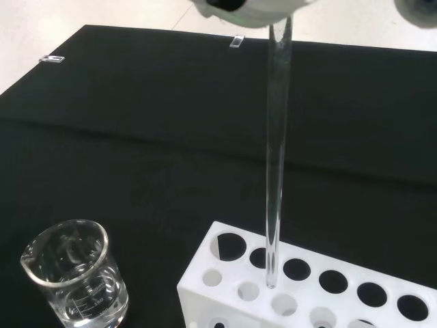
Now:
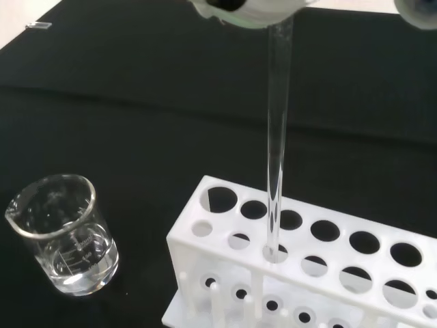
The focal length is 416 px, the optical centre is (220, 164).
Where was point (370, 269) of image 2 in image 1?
[378, 323]
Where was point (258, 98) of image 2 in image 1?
[265, 135]
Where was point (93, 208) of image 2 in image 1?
[106, 254]
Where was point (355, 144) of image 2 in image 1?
[361, 184]
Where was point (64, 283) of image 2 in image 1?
[75, 325]
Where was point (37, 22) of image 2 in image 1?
[50, 56]
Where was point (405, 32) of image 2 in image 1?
[409, 69]
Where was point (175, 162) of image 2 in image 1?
[183, 200]
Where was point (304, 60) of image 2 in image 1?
[310, 97]
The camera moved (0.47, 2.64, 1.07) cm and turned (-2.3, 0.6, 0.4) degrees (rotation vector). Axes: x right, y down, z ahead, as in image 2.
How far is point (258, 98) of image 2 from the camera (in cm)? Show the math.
Same point in image 1: (265, 135)
Lens distortion: small
Corrected for the turn = (265, 135) rotated by (2.3, -0.6, -0.4) degrees = (260, 118)
Parallax in y = 118 - 98 = 20 px
Pixels from centre = 118 - 164 = -46 px
Depth = (focal length × move down - pixels from centre × move ahead) / parallax = (416 × 2.64 - (-46) × 1.07) / 20 = (1098.24 - (-49.22)) / 20 = 1147.46 / 20 = 57.4 cm
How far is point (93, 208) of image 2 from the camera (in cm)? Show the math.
Same point in image 1: (106, 254)
Lens distortion: small
Corrected for the turn = (106, 254) rotated by (2.3, -0.6, -0.4) degrees = (103, 238)
Parallax in y = 238 - 208 = 30 px
Pixels from centre = 238 - 164 = 74 px
Depth = (focal length × move down - pixels from centre × move ahead) / parallax = (416 × 2.64 - 74 × 1.07) / 30 = (1098.24 - 79.18) / 30 = 1019.06 / 30 = 34.0 cm
